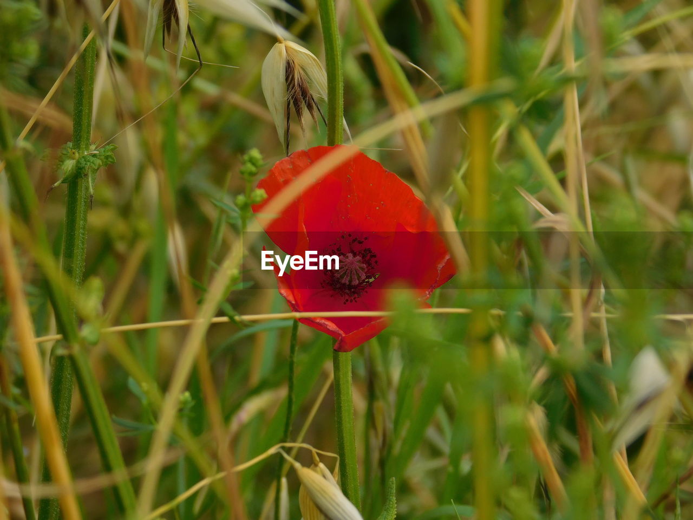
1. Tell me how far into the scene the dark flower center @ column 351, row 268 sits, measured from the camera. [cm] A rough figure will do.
27 centimetres
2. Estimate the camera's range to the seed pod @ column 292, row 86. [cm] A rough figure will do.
23 centimetres
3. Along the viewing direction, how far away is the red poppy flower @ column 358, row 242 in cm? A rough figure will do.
27 centimetres
